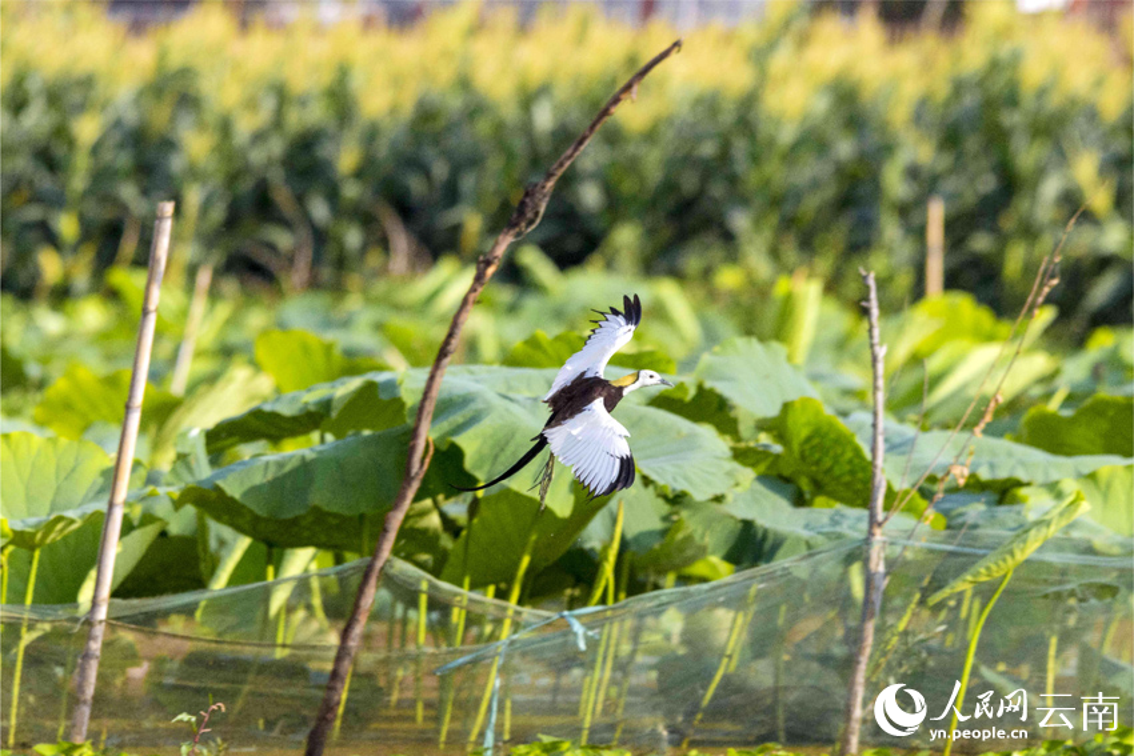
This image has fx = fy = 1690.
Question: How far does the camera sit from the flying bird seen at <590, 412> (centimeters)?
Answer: 304.8 centimeters.

